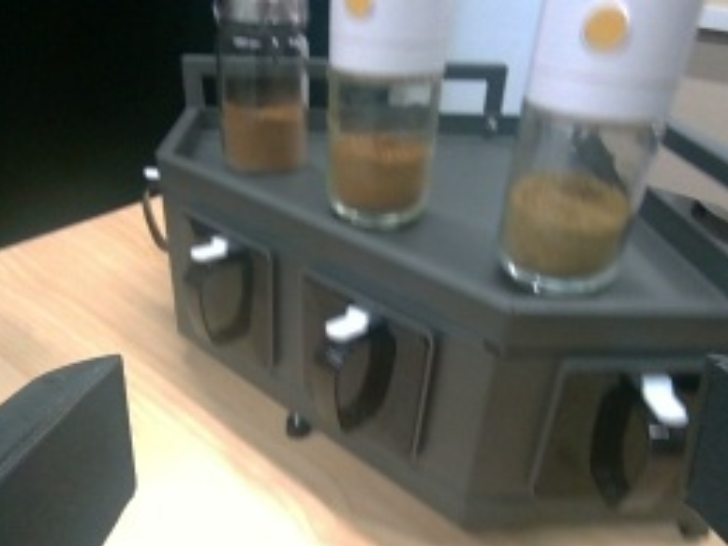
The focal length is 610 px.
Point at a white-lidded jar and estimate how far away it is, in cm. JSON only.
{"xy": [389, 35], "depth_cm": 29.5}
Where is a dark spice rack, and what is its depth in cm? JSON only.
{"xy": [479, 395], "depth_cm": 26.1}
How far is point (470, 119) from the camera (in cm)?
49.9
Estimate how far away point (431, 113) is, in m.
0.32
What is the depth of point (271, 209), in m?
0.32
